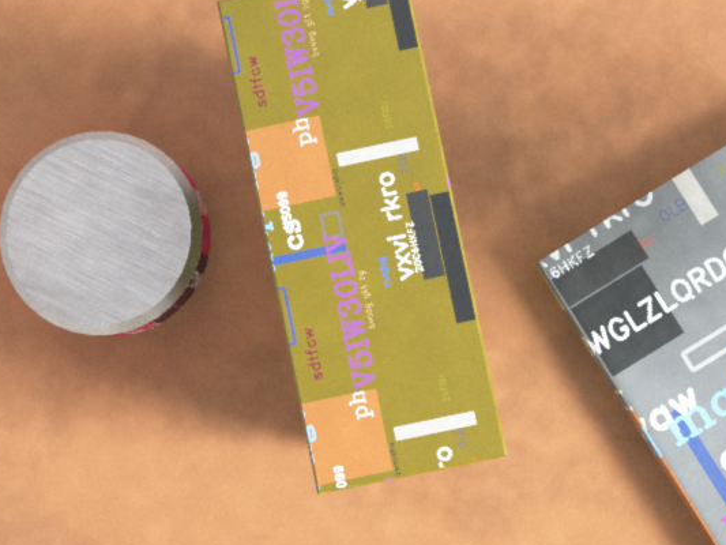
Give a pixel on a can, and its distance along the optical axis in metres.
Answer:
(104, 235), 0.643 metres

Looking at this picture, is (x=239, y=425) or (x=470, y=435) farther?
(x=239, y=425)

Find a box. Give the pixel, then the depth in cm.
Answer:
(361, 229), 46.2 cm

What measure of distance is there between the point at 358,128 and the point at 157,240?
0.199 meters

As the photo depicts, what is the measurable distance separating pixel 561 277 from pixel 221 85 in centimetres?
16.9

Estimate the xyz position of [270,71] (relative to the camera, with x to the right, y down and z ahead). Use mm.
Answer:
(-28, -60, 466)

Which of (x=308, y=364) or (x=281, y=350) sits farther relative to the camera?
(x=281, y=350)

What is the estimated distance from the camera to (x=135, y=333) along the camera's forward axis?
66.7cm

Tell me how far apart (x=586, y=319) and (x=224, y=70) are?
0.623ft

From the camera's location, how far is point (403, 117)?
1.521 feet

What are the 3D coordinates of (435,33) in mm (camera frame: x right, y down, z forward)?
(31, -104, 679)

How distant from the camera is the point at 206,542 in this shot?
67.0 centimetres

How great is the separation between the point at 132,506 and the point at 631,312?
228mm

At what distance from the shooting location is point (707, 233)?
2.140 feet

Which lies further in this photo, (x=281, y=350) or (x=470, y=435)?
(x=281, y=350)

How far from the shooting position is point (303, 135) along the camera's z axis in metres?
0.464

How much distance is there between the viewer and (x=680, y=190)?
654mm

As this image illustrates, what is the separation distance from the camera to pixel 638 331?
2.135 feet

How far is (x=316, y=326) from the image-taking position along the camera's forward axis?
46.1 cm
